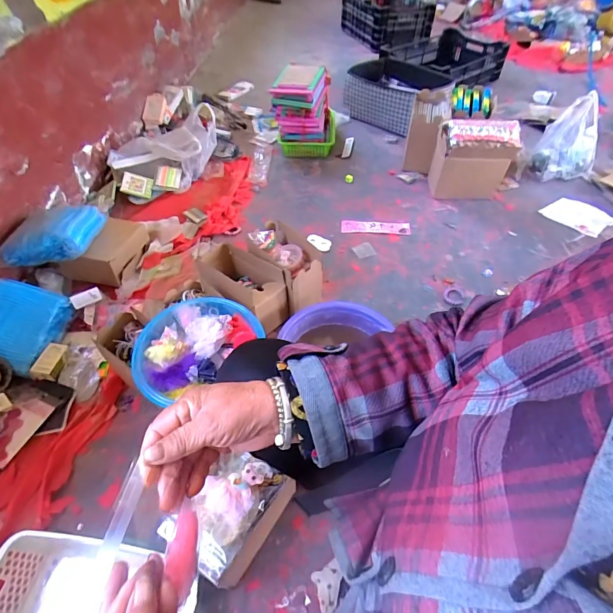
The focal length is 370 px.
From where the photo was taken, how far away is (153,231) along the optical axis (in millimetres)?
1239

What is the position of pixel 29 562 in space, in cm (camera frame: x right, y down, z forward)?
(-44.2, 40.7, 58.7)

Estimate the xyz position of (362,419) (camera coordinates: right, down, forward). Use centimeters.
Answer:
(5.0, 10.0, 32.7)

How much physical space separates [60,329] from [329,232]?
0.843m

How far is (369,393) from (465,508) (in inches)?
4.96

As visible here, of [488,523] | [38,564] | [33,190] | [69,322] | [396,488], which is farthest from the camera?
[33,190]

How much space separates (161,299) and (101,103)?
0.956 meters

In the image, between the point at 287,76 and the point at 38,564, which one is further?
the point at 287,76

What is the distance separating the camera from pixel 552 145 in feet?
4.754

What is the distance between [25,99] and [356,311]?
1.111 m

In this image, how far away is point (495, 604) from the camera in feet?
0.530

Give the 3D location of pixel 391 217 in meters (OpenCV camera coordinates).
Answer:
(0.303, -0.318, 1.322)

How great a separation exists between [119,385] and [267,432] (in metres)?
0.703

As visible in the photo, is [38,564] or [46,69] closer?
[38,564]

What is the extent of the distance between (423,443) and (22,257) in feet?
3.717

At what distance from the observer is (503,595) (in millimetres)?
162

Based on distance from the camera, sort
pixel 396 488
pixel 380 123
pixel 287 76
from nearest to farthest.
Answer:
pixel 396 488 → pixel 287 76 → pixel 380 123

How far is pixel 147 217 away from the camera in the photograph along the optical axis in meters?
1.416

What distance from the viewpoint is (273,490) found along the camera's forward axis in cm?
58.8

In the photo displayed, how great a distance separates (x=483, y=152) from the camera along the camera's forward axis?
4.088 ft

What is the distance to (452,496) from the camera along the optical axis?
0.724ft

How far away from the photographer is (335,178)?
1485mm

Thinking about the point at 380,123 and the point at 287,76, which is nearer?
the point at 287,76
